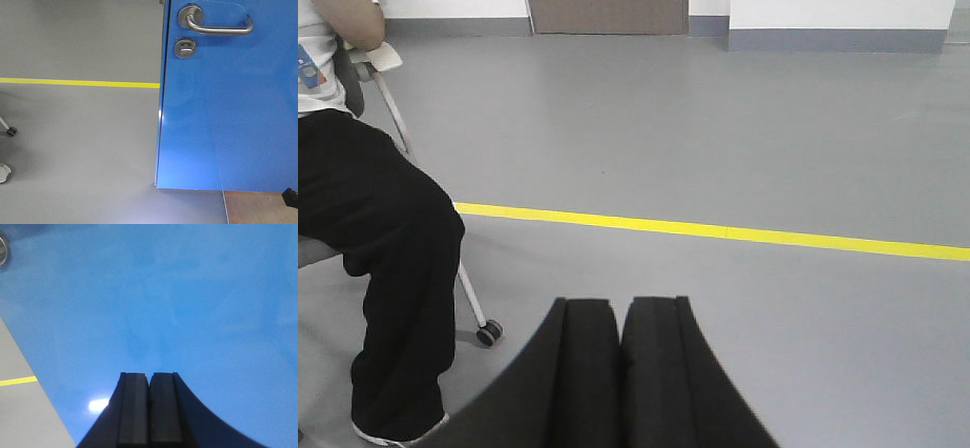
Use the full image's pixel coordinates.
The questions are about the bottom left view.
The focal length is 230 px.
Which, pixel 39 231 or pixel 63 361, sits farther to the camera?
pixel 63 361

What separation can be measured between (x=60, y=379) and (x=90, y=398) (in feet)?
0.241

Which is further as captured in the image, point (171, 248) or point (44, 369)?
point (44, 369)

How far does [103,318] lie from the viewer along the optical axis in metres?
0.386

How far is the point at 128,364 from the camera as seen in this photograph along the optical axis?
1.410 ft

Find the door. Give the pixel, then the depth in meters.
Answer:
(186, 299), 0.368 meters

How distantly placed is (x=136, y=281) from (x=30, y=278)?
0.524 feet

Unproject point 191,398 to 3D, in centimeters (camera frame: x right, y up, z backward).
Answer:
(1.7, -2.8, -9.2)

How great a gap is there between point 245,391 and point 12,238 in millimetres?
464

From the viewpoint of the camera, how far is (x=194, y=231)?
323 mm

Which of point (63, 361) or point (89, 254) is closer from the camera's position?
point (89, 254)

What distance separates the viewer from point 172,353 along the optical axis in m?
0.413

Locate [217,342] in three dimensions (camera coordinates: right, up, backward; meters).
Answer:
(0.118, -0.024, -0.399)

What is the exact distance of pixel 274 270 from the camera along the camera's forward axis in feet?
1.135

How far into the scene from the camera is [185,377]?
0.436 m

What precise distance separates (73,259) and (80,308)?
77 mm

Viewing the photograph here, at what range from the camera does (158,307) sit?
37.5 centimetres

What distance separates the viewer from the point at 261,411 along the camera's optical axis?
468mm
